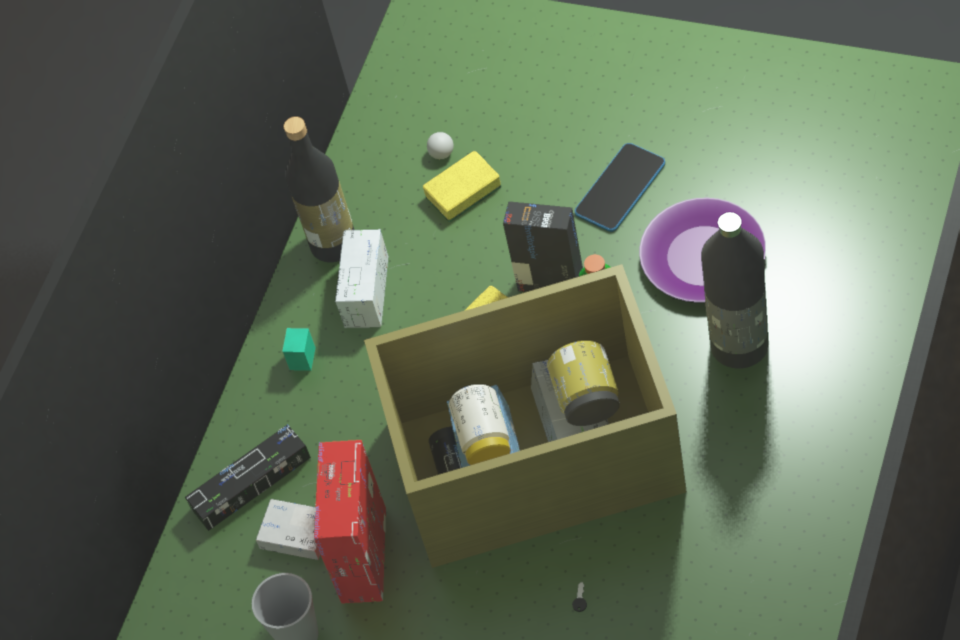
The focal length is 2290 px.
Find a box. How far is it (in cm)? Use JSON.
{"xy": [362, 278], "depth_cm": 346.8}
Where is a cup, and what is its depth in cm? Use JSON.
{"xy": [286, 608], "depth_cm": 322.9}
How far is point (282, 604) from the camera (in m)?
3.218
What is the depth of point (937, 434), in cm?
306.7
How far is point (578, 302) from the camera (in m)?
3.264
